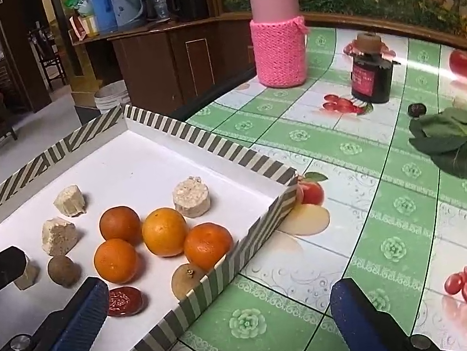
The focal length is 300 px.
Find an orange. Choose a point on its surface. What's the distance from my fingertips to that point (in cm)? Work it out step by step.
Where the fingertips would meet: pixel (220, 279), depth ≈ 12.9 cm
Orange: pixel (163, 230), depth ≈ 19.2 cm
Forward = object depth - fingertip depth = 19.2 - 12.9 = 6.3 cm
Right of the fingertips ≈ -3.7 cm
Down from the fingertips ≈ -1.5 cm
Straight-line distance = √(forward² + right² + down²) = √(6.3² + (-3.7)² + (-1.5)²) = 7.5 cm
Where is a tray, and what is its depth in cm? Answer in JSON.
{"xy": [128, 156], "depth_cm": 30.1}
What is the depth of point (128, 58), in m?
1.429
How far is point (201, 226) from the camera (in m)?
0.193
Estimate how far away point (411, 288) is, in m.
0.160
